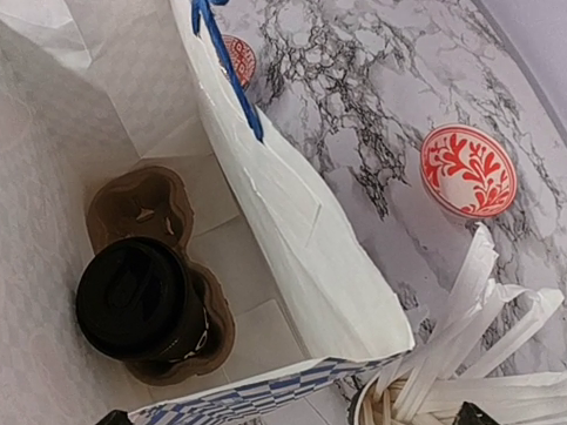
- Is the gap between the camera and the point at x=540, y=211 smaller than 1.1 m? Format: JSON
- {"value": true}
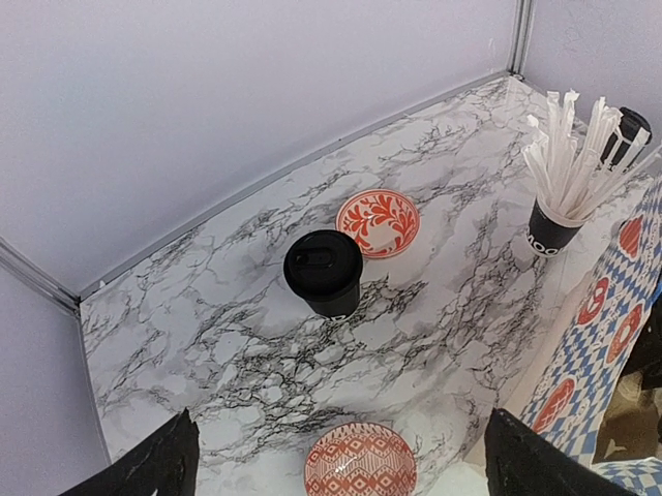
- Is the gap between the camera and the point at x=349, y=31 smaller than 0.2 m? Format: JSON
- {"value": false}
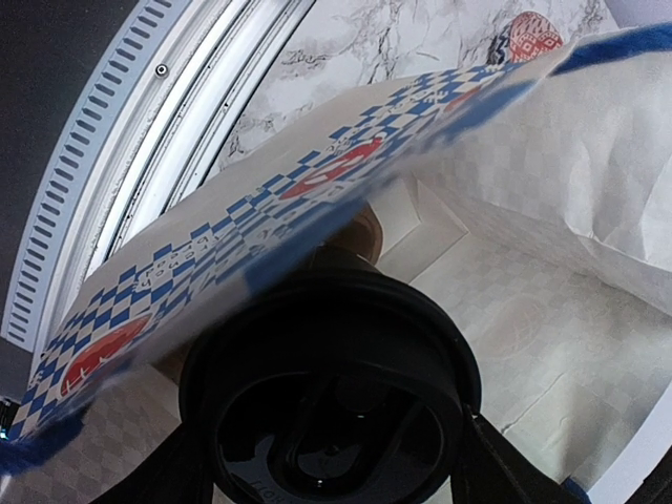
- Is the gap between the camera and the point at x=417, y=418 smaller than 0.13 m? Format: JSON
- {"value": true}
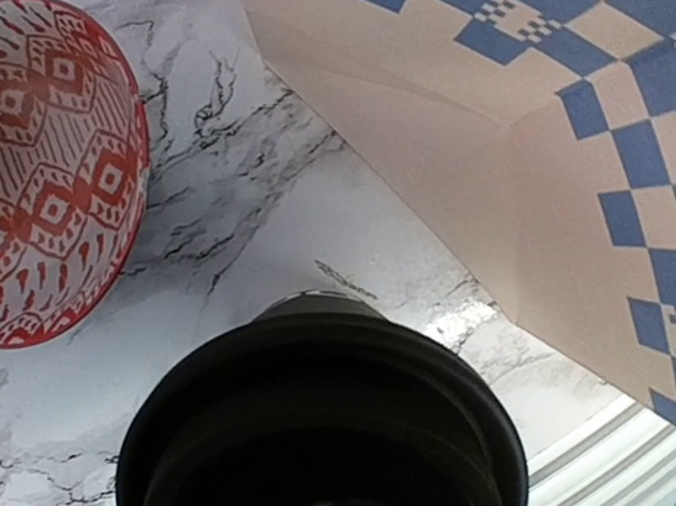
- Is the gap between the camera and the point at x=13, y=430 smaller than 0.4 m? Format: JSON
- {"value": true}
